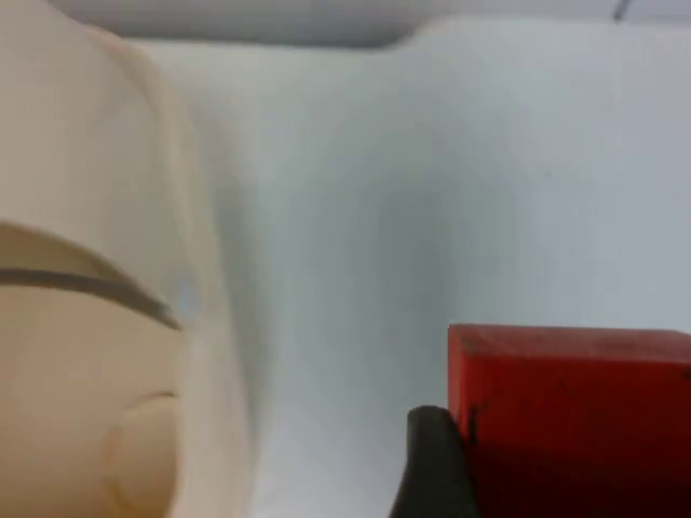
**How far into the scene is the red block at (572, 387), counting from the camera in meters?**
0.10 m

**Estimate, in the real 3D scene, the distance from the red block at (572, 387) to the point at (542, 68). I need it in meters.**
0.38 m

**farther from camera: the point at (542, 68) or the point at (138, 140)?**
the point at (542, 68)

